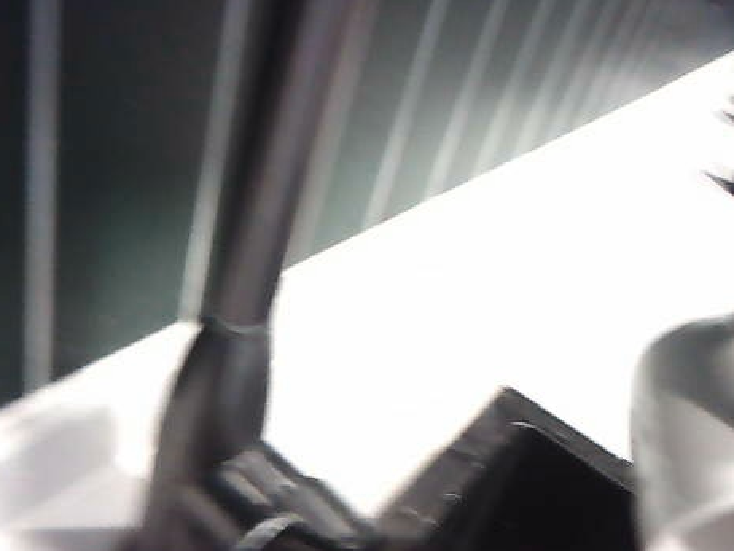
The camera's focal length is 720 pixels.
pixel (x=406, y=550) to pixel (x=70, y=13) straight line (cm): 26.3
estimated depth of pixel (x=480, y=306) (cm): 54.5
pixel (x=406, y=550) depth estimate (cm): 34.2
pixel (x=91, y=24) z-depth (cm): 22.8
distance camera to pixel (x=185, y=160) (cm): 29.3
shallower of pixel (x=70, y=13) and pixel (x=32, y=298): pixel (x=70, y=13)
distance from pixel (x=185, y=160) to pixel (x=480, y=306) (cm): 30.5
